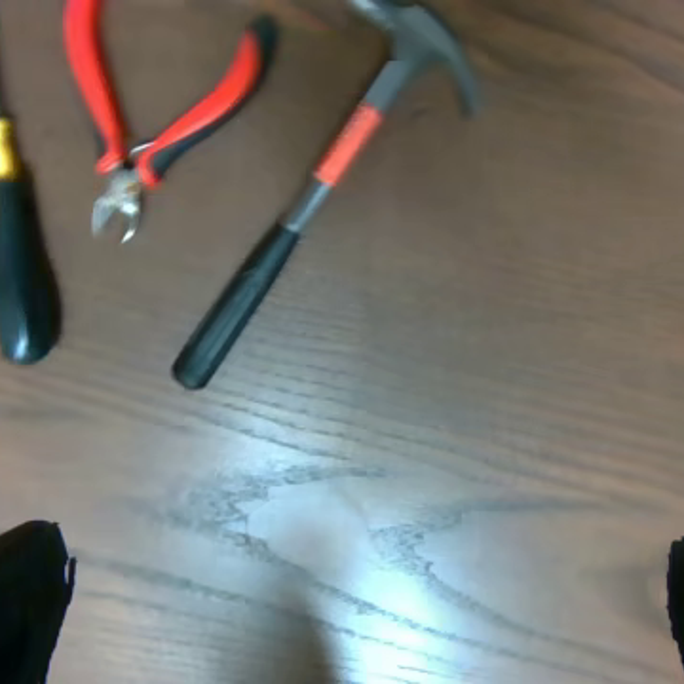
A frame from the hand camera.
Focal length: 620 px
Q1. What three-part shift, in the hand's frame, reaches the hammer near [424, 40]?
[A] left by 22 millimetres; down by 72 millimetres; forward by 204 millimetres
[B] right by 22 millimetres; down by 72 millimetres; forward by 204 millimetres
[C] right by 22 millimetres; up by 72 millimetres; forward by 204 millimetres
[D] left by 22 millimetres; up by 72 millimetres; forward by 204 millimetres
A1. C

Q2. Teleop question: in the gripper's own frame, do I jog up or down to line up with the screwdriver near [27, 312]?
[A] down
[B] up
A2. A

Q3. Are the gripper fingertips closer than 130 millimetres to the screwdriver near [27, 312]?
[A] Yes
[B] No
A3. B

